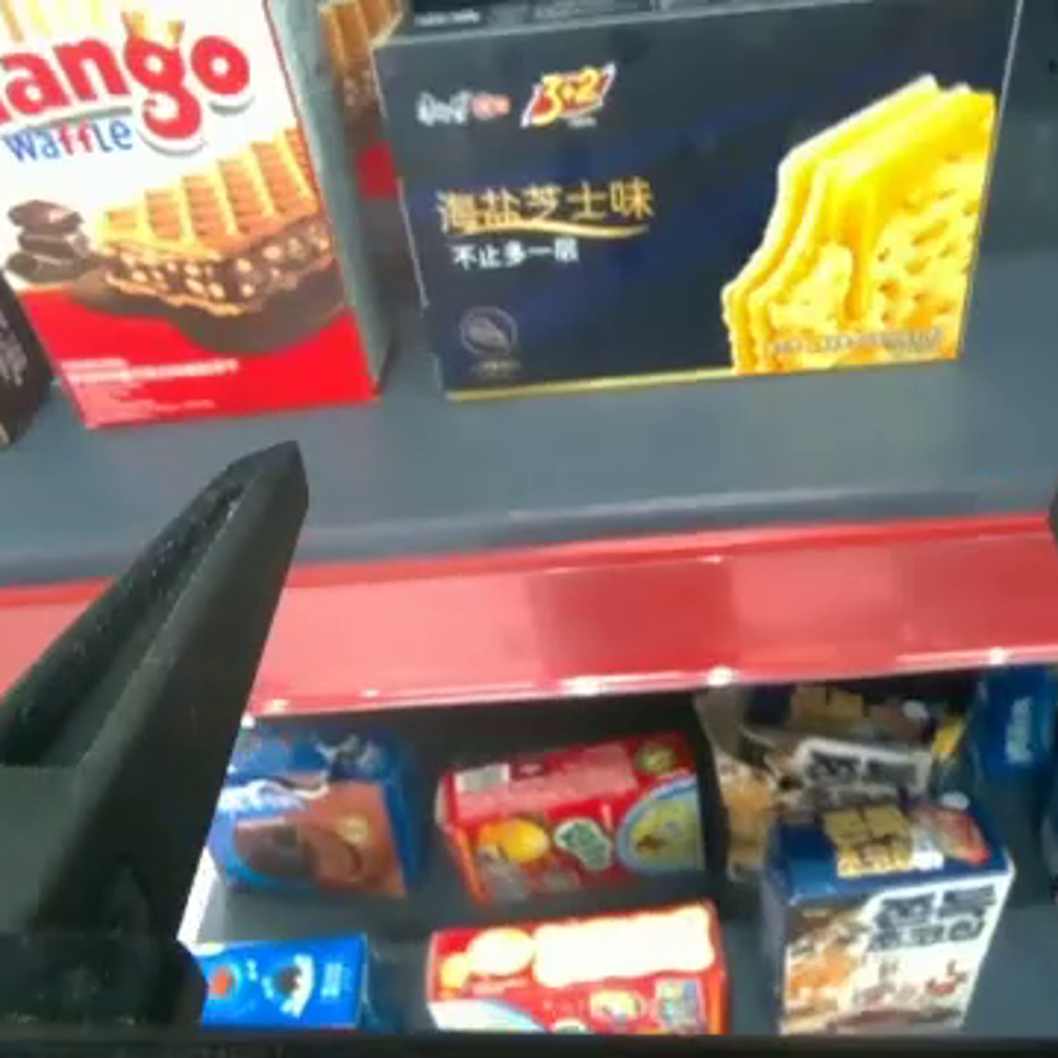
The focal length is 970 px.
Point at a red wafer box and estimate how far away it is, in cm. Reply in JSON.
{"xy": [565, 821], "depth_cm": 57.6}
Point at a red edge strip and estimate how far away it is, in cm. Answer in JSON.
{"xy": [886, 598], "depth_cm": 24.9}
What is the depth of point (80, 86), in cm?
23.7
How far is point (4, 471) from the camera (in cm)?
29.6
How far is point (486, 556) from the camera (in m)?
0.251
